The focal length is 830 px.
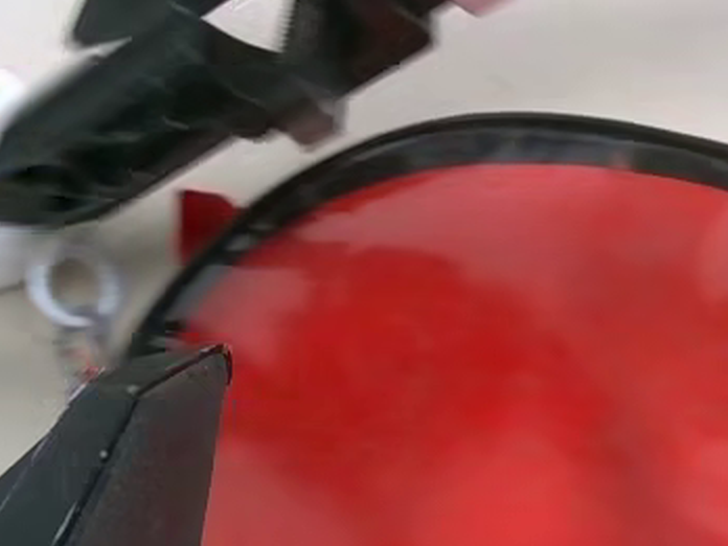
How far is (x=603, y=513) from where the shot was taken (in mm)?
150

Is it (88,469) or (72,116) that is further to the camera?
(72,116)

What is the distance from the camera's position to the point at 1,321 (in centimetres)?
21.9

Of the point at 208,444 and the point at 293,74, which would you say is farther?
the point at 293,74

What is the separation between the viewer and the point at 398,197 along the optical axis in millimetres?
216

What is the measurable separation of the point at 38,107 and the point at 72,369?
0.071 meters

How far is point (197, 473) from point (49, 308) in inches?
5.52

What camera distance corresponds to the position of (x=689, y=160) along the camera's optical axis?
0.208 m

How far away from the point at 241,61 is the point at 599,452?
100 millimetres

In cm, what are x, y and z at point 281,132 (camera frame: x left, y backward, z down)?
(1.5, -15.2, -2.5)

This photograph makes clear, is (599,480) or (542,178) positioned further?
(542,178)

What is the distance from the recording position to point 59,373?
20.4 centimetres

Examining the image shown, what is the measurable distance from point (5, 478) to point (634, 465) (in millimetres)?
121

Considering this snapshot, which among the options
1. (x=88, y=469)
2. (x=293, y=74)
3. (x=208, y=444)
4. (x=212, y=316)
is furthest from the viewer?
(x=212, y=316)

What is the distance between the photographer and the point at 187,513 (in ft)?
0.280

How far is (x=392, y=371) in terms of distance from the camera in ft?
0.597

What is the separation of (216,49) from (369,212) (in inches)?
3.12

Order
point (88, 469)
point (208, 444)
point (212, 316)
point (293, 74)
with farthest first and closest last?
point (212, 316) → point (293, 74) → point (208, 444) → point (88, 469)

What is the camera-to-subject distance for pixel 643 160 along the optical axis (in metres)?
0.210

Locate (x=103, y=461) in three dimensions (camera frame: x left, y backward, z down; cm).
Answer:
(2.2, -7.0, 1.6)

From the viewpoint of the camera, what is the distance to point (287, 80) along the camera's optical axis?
5.68 inches

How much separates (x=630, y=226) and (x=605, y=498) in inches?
2.92

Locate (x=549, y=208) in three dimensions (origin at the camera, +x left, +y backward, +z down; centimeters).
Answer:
(-4.7, -20.5, -1.6)
